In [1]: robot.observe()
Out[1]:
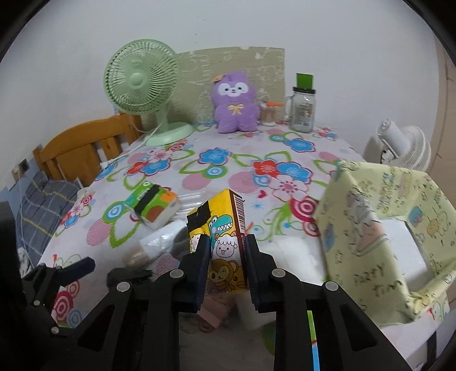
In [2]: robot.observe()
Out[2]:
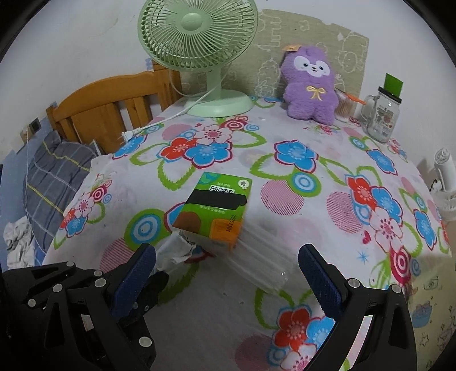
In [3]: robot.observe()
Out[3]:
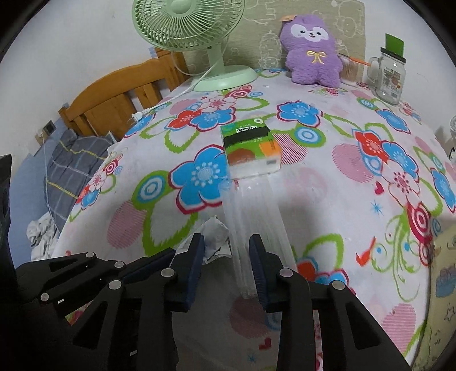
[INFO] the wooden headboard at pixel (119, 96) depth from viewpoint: 0.545 m
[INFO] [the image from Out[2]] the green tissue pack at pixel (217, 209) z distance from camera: 0.144 m
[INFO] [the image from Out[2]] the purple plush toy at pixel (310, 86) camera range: 0.296 m
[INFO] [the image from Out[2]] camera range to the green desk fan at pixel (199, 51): 0.221 m
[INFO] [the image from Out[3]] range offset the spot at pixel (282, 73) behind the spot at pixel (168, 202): 0.192 m
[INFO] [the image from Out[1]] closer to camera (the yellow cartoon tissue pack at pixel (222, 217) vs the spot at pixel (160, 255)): the yellow cartoon tissue pack at pixel (222, 217)
